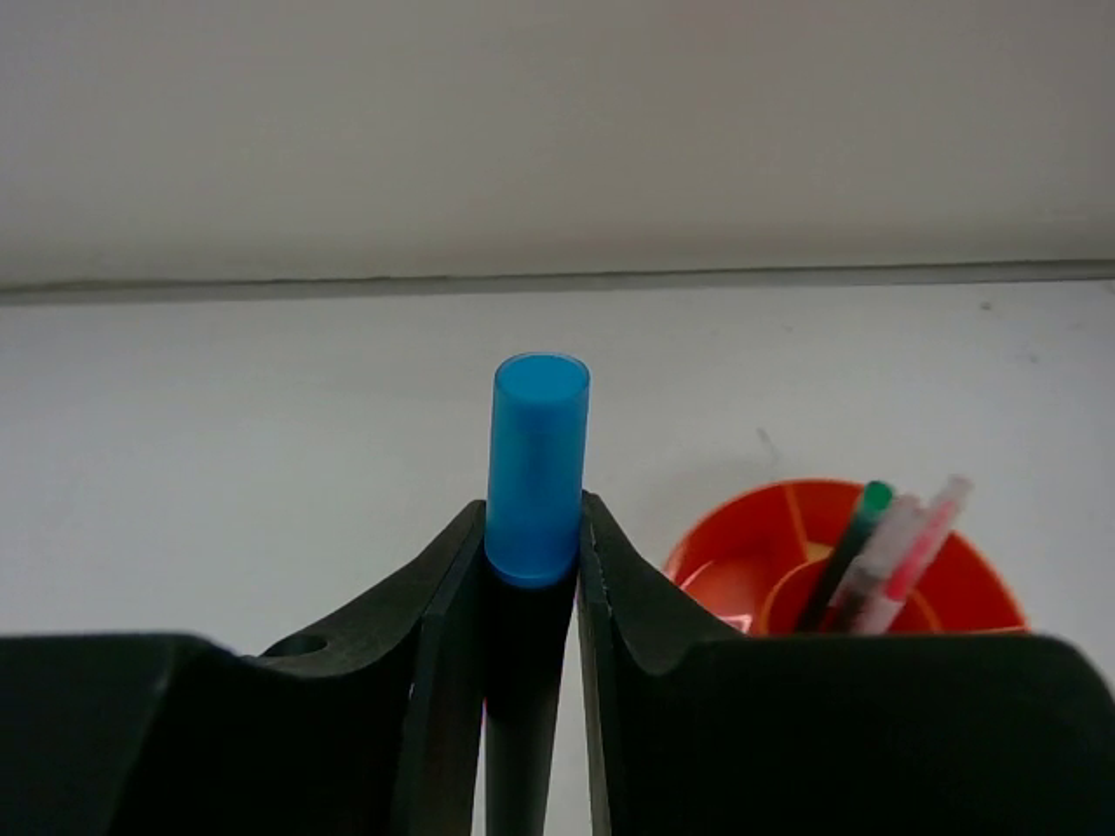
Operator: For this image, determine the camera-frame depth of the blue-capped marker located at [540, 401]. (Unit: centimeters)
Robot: 10.3 cm
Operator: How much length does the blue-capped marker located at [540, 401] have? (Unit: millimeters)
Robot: 38 mm
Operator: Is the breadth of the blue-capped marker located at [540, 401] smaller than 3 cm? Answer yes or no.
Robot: Yes
